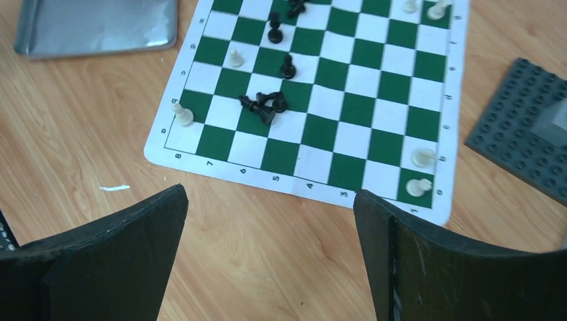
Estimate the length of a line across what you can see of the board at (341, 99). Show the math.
Real size: about 33.6 cm
Edges: (168, 82), (458, 112)
Apparent size = sqrt((458 - 168)^2 + (112 - 82)^2) = 292 px
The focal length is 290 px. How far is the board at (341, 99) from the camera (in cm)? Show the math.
Distance from the camera = focal length * real size / apparent size = 290 * 33.6 / 292 = 33.4 cm
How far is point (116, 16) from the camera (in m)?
0.36
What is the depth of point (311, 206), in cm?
30.1
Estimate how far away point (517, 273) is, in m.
0.05
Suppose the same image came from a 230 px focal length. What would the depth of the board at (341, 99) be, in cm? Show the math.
Distance from the camera = focal length * real size / apparent size = 230 * 33.6 / 292 = 26.5 cm
